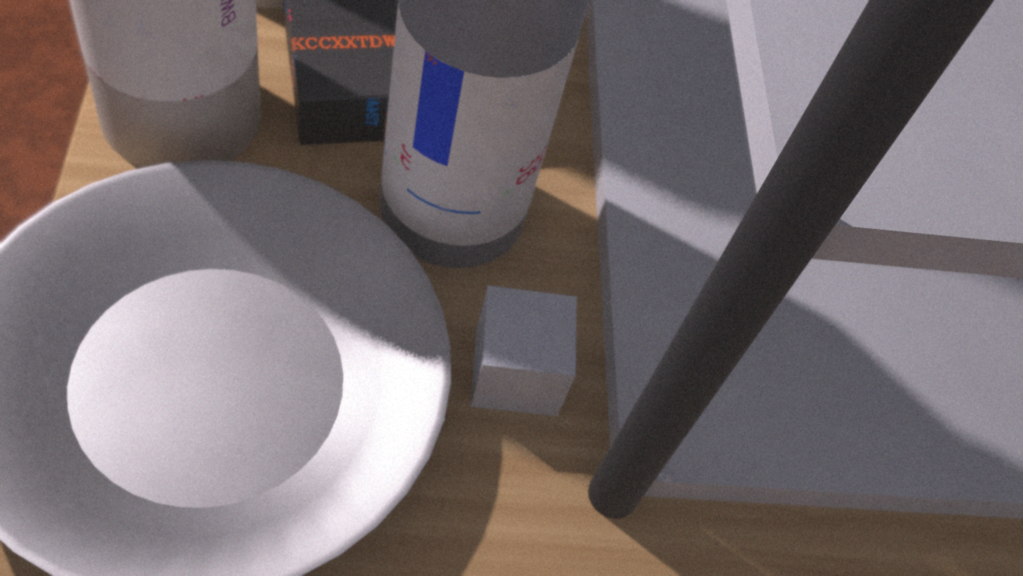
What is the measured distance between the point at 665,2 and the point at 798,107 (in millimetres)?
241

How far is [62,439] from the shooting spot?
0.331 metres

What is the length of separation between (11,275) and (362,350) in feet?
0.375

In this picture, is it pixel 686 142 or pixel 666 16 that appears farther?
pixel 666 16

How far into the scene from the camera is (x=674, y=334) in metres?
0.380

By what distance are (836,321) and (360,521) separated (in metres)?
0.190

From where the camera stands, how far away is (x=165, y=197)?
37.1cm

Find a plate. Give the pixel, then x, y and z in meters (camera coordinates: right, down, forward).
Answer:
[210,374], at (-0.099, 0.028, 0.353)

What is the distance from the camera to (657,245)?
40.0cm

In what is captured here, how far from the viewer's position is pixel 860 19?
183 mm

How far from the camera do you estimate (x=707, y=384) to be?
0.896ft

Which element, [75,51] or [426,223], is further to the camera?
[75,51]

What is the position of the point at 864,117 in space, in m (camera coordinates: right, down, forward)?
(0.062, -0.030, 0.189)

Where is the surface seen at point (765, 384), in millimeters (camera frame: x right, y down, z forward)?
(89, 34, 375)

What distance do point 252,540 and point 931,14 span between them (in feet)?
0.777

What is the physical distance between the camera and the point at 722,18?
1.552 feet

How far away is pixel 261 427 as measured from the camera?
0.346m

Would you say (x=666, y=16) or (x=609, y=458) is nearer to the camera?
(x=609, y=458)
